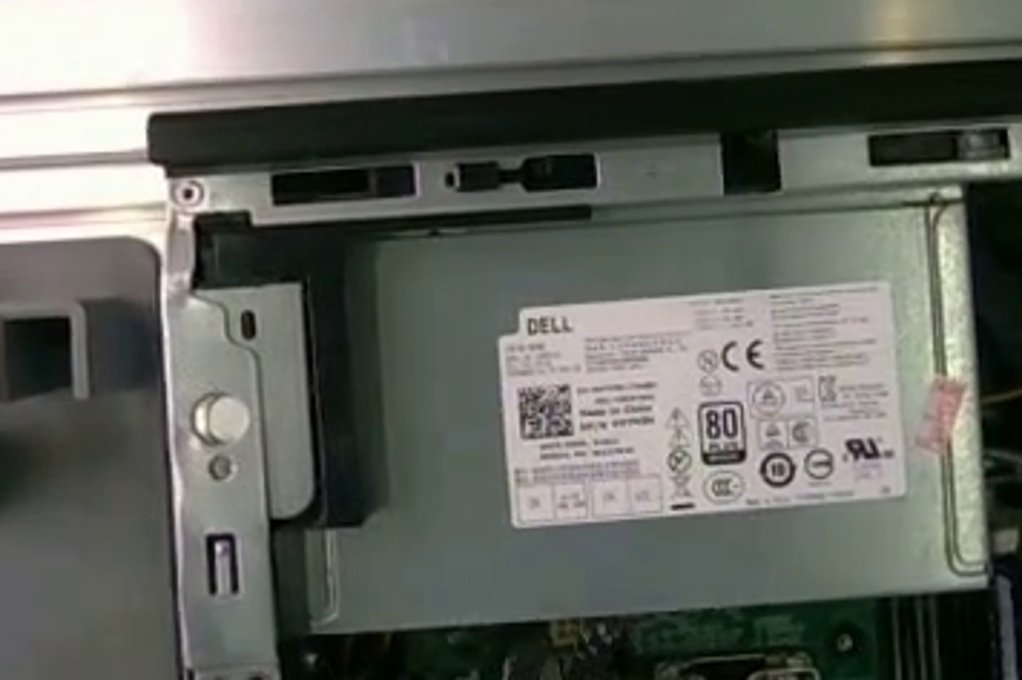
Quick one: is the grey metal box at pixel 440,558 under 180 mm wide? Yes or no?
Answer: Yes
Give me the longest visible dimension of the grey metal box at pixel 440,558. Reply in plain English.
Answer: A ruler laid along the grey metal box at pixel 440,558 would read about 116 mm.
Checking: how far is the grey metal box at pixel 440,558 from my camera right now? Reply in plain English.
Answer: Relative to the camera, the grey metal box at pixel 440,558 sits at a depth of 219 mm.
